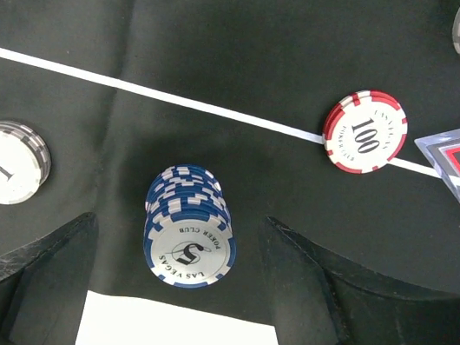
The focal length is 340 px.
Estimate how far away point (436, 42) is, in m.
0.156
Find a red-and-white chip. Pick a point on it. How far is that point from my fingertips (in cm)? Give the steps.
Where the fingertips would meet: pixel (178, 222), depth ≈ 14.9 cm
Red-and-white chip: pixel (364, 128), depth ≈ 16.7 cm
Ahead = object depth − fingertip depth = 16.7 − 14.9 = 1.8 cm
Right of the fingertips ≈ 9.1 cm
Down from the fingertips ≈ -4.4 cm
Total distance = √(ahead² + right² + down²) = √(1.8² + 9.1² + (-4.4)²) = 10.3 cm
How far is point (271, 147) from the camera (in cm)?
17.8
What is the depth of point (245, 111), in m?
0.170
